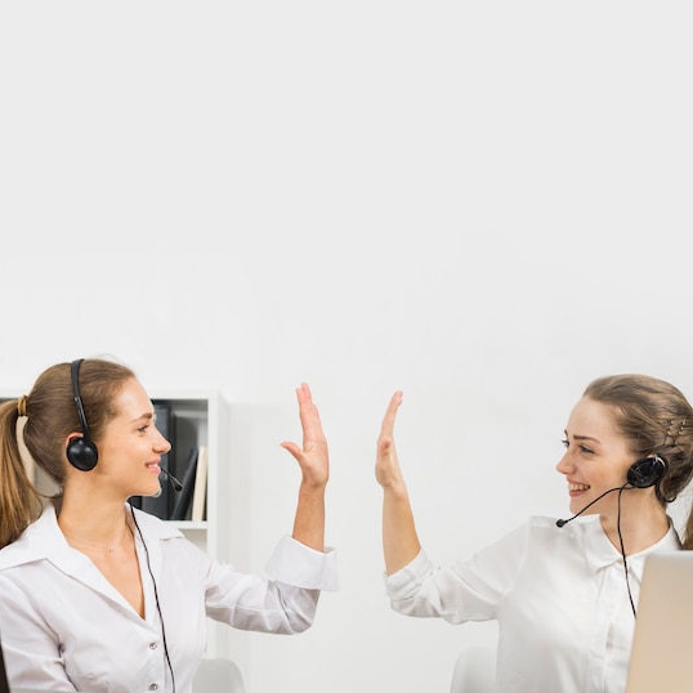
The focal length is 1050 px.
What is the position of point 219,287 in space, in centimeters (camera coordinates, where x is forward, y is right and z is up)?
(389, -47, 22)

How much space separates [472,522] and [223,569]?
63.0 inches

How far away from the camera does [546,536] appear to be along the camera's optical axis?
8.02ft

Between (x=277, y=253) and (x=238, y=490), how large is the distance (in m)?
0.88

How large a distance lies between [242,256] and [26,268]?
82 cm

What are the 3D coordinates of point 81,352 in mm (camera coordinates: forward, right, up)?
(3883, -975, -21)

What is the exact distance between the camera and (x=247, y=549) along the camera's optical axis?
3.77 m

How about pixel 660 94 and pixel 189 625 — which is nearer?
pixel 189 625

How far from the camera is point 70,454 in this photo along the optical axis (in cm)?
215

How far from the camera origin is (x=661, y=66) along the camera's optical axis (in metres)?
3.89

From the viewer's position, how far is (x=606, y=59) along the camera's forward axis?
12.8 feet

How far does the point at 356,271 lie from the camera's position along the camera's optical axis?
3.88 metres

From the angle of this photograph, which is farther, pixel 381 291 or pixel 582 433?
pixel 381 291

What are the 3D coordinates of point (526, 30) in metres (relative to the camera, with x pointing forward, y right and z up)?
(3.92, 0.66, 1.17)

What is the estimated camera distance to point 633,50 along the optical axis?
389 centimetres

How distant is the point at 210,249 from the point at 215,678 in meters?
1.77

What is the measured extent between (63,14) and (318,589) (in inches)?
105

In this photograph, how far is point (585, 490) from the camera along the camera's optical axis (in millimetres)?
2387

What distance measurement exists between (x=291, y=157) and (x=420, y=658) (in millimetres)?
1882

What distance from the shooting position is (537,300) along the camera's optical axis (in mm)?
3820

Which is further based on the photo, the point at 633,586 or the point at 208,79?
the point at 208,79
